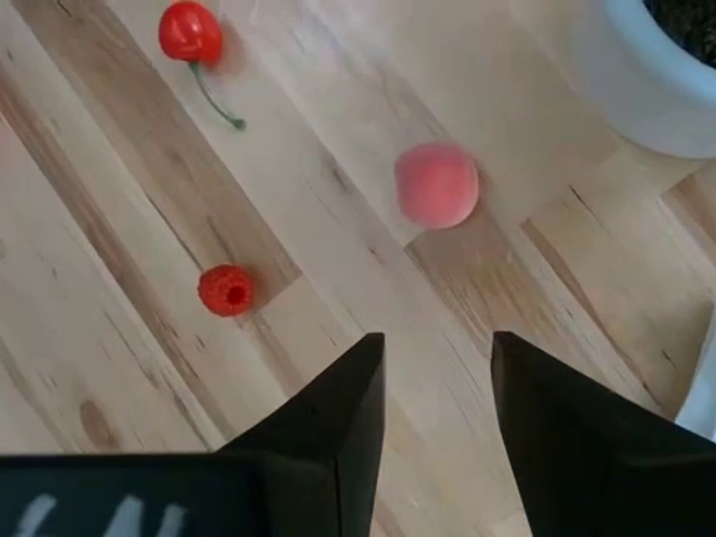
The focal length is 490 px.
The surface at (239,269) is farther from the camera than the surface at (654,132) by 0.07 metres.
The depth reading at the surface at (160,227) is 0.25 metres.
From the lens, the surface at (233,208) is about 0.23 metres away.
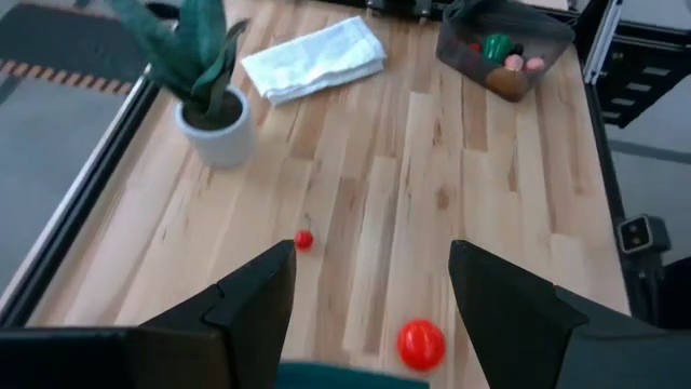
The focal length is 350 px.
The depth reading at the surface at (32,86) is 1.67 metres.
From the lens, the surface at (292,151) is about 0.53 metres away.
